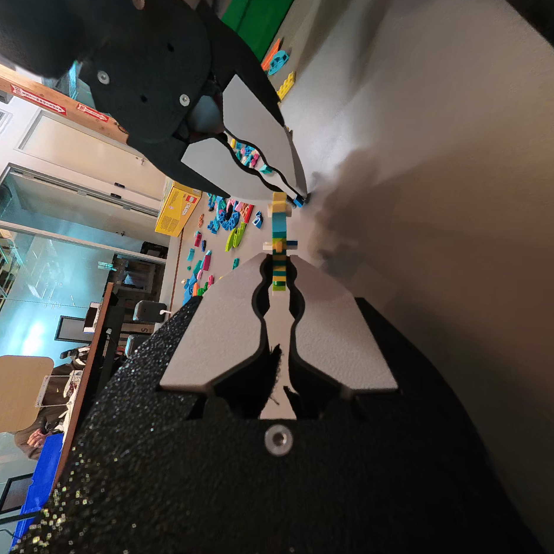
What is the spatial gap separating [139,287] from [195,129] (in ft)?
14.52

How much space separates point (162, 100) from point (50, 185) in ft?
16.45

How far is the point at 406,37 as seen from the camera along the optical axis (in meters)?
0.15

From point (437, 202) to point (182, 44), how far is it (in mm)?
157

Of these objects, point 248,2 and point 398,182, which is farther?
point 248,2

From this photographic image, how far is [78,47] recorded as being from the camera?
0.08m

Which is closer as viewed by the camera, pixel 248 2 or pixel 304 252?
pixel 304 252

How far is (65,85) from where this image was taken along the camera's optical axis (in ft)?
12.88

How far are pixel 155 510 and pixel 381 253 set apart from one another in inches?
5.10

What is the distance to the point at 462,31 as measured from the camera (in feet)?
0.39

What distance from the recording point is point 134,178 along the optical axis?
434.2 centimetres

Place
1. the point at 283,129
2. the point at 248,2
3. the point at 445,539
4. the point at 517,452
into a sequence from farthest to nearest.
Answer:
the point at 248,2
the point at 283,129
the point at 517,452
the point at 445,539

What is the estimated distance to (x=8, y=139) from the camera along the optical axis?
11.030ft

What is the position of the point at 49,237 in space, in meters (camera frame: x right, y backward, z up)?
(-3.135, -3.263, 0.547)

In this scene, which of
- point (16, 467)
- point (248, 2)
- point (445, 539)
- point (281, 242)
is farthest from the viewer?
point (16, 467)

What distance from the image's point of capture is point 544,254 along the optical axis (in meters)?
0.08

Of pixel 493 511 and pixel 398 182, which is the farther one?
pixel 398 182

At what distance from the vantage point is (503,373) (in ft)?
0.27

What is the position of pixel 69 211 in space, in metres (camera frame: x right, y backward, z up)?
(-3.601, -4.095, 1.142)

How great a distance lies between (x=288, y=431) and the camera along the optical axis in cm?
5.2

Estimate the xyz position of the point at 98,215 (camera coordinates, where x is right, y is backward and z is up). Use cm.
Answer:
(-320.9, -424.2, 110.8)

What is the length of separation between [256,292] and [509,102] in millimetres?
129

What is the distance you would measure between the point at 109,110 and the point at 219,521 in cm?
19.0
